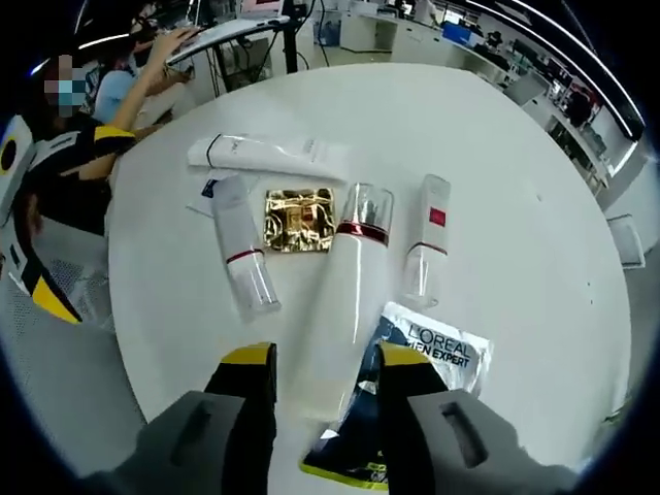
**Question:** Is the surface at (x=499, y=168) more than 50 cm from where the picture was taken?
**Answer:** No.

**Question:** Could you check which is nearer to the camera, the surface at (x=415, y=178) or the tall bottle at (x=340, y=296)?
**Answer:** tall bottle at (x=340, y=296)

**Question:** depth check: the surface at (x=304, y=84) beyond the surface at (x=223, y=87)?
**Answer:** No.

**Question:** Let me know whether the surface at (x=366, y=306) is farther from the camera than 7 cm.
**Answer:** Yes.

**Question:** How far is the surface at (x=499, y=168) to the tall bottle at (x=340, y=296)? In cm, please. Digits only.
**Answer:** 32.6

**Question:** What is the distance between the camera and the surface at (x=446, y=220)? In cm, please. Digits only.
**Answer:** 16.4

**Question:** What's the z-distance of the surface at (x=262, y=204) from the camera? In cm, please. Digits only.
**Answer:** 20.0

